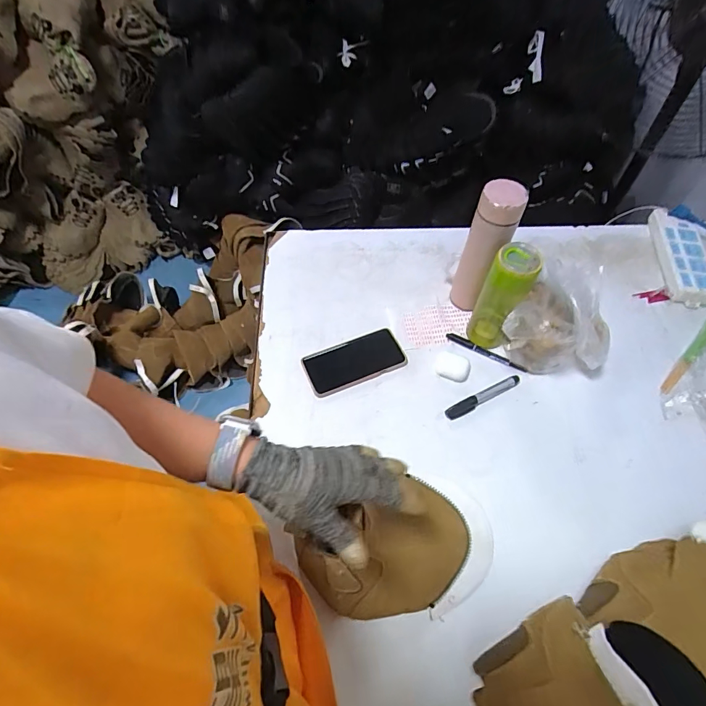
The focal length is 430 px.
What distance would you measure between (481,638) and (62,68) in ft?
6.739

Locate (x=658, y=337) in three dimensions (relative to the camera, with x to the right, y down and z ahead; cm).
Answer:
(55.2, -2.8, 78.0)

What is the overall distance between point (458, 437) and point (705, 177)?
4.500ft

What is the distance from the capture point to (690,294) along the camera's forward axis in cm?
81.0

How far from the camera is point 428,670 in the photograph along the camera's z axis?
49.9 cm

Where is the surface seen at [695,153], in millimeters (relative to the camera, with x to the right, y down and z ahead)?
(924, -539, 1164)

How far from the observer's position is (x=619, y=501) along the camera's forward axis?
1.983 feet

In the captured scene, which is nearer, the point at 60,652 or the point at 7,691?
the point at 7,691

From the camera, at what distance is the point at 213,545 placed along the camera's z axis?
266 millimetres

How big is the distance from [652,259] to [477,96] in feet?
3.299

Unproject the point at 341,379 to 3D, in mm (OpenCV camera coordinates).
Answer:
(-18, 43, 698)

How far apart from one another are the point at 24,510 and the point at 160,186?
186.4 cm

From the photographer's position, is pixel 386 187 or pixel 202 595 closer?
pixel 202 595

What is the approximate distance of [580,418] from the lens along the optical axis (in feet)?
2.228

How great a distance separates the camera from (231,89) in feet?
4.794

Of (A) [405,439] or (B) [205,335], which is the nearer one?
(A) [405,439]

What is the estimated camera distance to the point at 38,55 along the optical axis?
1.509 m

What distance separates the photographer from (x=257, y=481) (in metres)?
0.378

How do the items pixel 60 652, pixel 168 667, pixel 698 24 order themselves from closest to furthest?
1. pixel 60 652
2. pixel 168 667
3. pixel 698 24

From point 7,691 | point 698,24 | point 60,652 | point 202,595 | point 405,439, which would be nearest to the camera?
point 7,691

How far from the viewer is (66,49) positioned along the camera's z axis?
4.886 feet

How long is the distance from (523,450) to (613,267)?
46.8 cm

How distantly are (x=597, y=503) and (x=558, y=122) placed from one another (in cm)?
140.4
